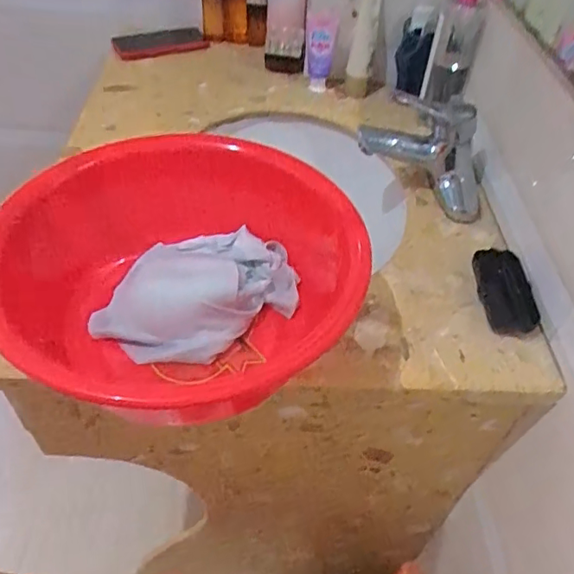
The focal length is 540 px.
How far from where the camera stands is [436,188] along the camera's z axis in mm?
730

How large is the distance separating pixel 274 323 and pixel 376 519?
0.45 m

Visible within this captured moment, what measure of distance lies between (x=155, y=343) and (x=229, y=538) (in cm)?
74.9

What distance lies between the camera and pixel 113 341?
0.53m

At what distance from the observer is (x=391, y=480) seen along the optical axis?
2.424 feet

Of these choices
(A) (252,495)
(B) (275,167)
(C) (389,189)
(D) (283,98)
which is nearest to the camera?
(B) (275,167)

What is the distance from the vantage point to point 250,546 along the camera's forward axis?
3.656 ft

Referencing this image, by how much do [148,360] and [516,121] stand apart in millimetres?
600

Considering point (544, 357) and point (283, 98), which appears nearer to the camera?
point (544, 357)

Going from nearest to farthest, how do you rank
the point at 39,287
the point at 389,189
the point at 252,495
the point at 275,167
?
1. the point at 39,287
2. the point at 275,167
3. the point at 252,495
4. the point at 389,189

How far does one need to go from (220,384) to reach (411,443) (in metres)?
0.27

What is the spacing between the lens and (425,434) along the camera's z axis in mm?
641

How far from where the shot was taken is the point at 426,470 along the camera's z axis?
717 mm

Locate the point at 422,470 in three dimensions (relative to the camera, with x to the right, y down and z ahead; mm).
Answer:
(178, 242, 716)

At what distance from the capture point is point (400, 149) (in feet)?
2.34

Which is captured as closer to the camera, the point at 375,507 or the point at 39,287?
the point at 39,287

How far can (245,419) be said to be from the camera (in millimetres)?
605

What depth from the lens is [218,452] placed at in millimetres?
664

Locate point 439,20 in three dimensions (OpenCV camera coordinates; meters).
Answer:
(0.228, -0.398, 0.813)

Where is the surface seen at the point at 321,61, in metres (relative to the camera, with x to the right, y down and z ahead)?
(0.059, -0.387, 0.935)

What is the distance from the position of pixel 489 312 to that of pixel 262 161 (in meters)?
0.30

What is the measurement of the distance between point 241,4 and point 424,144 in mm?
635

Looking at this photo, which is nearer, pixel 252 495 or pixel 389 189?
pixel 252 495
